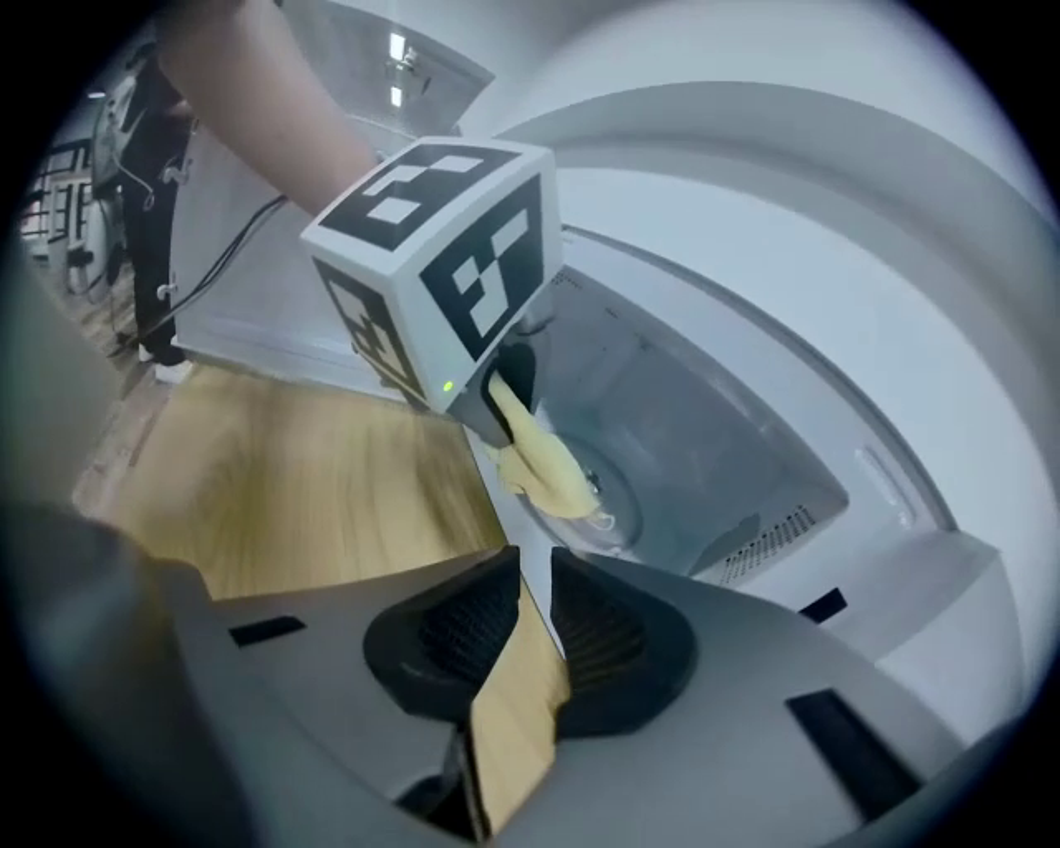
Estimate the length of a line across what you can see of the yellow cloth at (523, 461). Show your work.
Actual span ≈ 5.8 cm
Opposite edges: (503, 481), (552, 434)
Apparent span = √((552 - 503)² + (481 - 434)²) = 68 px
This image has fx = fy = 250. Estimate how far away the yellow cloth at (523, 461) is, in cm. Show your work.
Distance = focal length · actual span / apparent span = 250 · 5.8 / 68 = 21.3 cm
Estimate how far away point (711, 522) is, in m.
0.29
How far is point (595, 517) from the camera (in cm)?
26.3
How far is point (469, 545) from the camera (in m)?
0.21
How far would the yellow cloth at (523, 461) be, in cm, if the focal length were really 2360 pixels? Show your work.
Distance = focal length · actual span / apparent span = 2360 · 5.8 / 68 = 201.3 cm
